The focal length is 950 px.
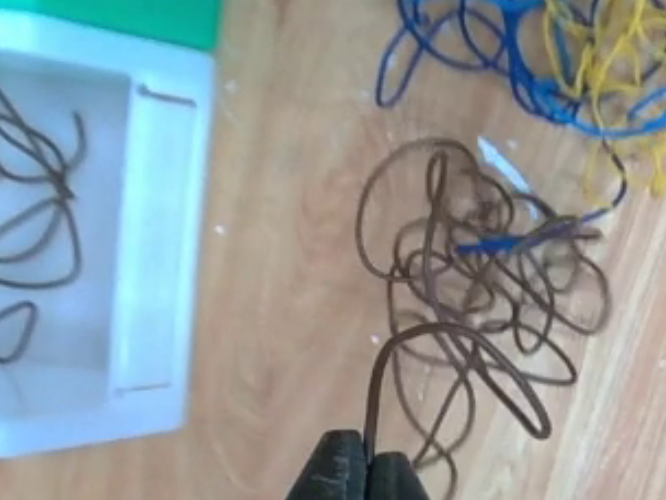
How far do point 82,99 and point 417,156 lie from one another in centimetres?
11.5

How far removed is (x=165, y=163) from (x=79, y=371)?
8.3 centimetres

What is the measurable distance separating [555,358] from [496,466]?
0.146 feet

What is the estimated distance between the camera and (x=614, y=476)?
334 millimetres

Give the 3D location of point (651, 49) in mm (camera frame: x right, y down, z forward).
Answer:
(108, -67, 323)

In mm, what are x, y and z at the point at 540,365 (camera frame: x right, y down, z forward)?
(74, 41, 333)

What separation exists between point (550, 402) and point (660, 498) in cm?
5.5

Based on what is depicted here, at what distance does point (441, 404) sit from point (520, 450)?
0.110 feet

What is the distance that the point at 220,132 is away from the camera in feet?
1.091

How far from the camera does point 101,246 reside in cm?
33.3

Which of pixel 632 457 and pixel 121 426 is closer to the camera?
pixel 121 426

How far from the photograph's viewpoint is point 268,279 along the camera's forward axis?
1.100ft

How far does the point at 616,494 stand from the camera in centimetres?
33.5

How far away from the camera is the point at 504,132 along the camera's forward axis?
12.89 inches

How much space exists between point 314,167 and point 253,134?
0.024 meters

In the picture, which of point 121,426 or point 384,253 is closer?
point 121,426

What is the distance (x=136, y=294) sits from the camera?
294mm

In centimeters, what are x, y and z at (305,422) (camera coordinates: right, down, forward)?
(-1.0, 6.2, 33.9)

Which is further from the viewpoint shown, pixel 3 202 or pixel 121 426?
pixel 3 202

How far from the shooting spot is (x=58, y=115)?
330mm

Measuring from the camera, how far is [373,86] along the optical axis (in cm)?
32.9
